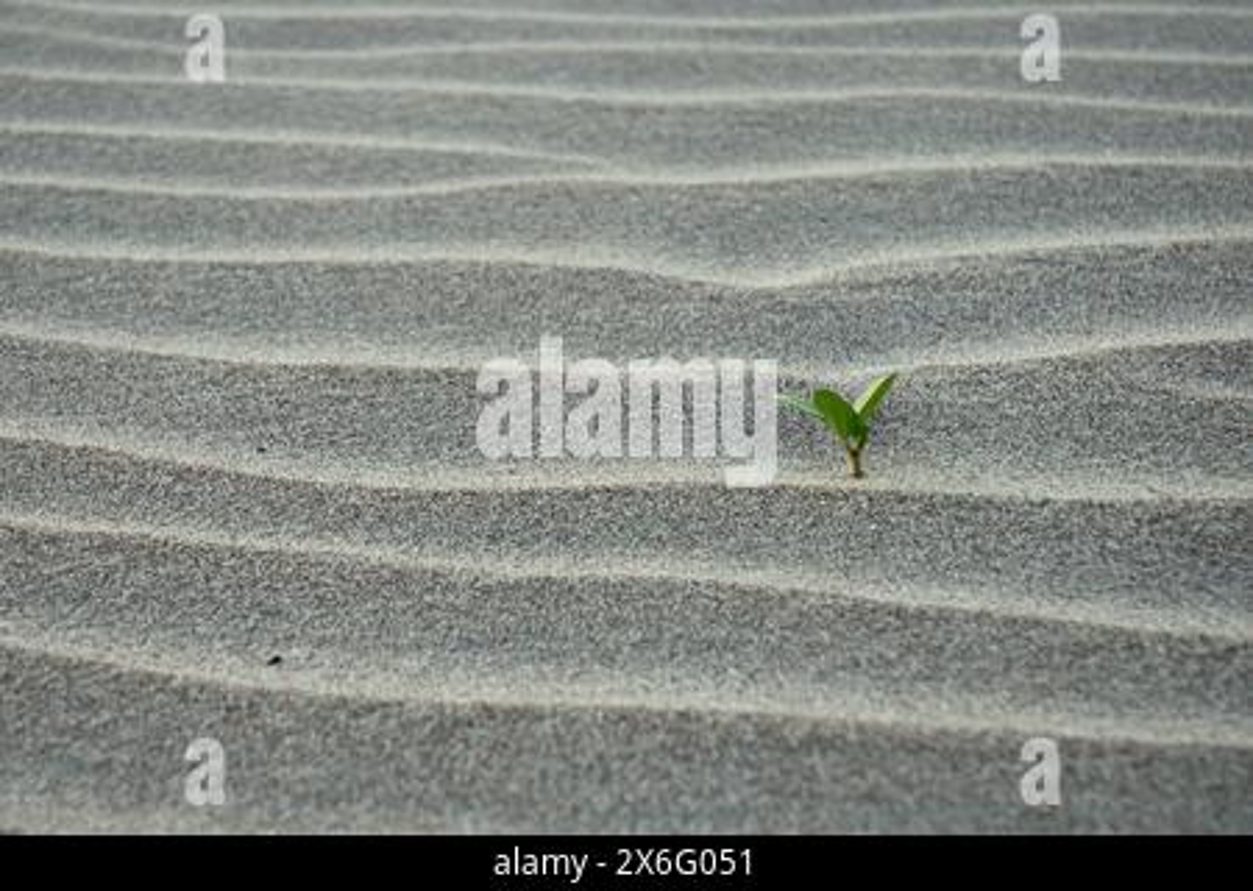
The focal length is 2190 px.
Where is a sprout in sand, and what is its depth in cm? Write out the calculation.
Position in the image: (845, 416)
Endpoints: (781, 402), (872, 421)
Size in the image = sqrt((872 - 781)^2 + (421 - 402)^2) = 93 px
Physical size ≈ 5.0 cm
Distance = focal length * physical size / size in the image = 2190 * 5.0 / 93 = 117.7 cm
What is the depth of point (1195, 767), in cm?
101.9
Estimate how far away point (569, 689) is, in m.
1.068
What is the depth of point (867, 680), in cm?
106.2
